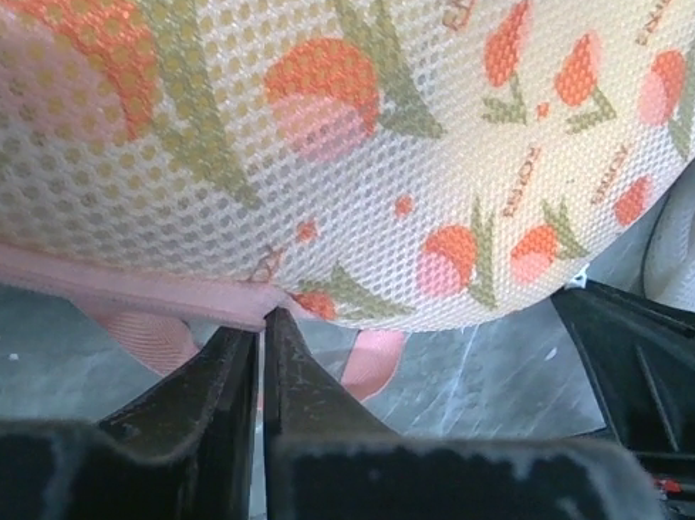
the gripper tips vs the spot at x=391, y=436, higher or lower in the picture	higher
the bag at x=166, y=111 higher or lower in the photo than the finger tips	higher
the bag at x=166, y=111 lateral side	left
